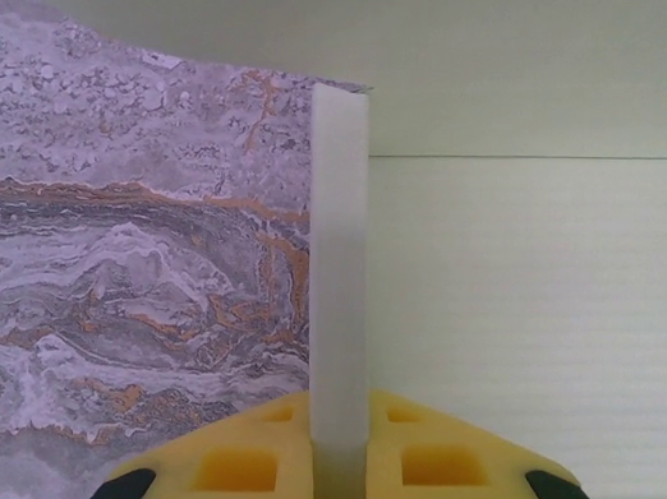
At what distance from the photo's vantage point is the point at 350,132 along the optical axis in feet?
0.246

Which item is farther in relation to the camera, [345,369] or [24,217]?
[24,217]

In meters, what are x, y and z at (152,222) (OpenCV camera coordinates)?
(-0.043, -0.006, 0.120)

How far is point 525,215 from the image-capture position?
0.374ft

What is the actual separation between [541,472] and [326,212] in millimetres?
44

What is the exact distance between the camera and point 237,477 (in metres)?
0.073

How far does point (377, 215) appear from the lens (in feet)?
0.375

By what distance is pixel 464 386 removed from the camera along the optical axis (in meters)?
0.111

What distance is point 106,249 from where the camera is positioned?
0.119 metres

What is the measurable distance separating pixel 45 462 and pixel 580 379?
0.123 metres

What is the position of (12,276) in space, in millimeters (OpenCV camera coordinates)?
(-77, 6, 119)

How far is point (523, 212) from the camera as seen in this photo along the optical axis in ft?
0.374

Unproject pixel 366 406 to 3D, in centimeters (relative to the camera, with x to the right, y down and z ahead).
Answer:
(0.5, 2.2, 7.1)

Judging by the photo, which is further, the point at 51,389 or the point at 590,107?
the point at 51,389

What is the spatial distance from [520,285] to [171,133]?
0.089m

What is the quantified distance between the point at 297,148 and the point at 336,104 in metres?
0.046

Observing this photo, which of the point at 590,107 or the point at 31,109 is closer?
the point at 590,107

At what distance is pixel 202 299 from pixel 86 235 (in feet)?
0.106

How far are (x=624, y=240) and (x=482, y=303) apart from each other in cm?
3.6

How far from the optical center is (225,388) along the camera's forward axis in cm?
11.7

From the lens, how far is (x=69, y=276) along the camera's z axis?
11.9 cm
